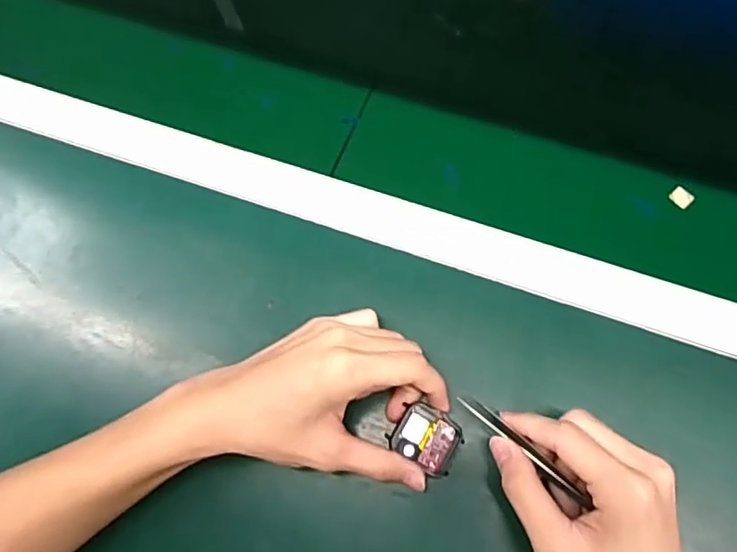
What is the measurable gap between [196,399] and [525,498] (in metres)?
0.208

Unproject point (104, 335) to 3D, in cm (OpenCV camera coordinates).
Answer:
(-19.1, 4.1, 44.3)

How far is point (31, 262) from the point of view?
474mm

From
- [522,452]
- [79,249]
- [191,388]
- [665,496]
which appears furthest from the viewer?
[79,249]

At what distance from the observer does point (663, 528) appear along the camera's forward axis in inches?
11.38

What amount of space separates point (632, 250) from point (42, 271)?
0.480 metres

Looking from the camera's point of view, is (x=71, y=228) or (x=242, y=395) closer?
(x=242, y=395)

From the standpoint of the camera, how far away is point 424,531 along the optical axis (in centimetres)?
37.5

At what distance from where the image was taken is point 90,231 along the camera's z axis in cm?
48.7

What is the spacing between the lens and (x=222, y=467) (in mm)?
384

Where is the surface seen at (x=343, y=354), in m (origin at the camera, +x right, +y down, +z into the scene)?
(-0.013, 0.046, 0.346)

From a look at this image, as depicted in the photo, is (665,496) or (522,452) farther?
(522,452)

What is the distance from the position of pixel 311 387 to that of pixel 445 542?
13.8cm

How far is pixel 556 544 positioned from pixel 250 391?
0.197 meters

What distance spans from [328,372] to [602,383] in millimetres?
195

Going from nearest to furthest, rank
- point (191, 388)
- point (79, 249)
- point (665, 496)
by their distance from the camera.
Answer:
point (665, 496) → point (191, 388) → point (79, 249)

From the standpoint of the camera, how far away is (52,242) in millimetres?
481

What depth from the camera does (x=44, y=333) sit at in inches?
17.77

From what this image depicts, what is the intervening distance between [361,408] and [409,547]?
0.091 m

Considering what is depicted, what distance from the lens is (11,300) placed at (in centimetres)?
46.3

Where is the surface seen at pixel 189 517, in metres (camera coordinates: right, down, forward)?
(-0.108, 0.149, 0.380)

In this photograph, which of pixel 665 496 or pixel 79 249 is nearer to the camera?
pixel 665 496

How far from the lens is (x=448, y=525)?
0.374 meters
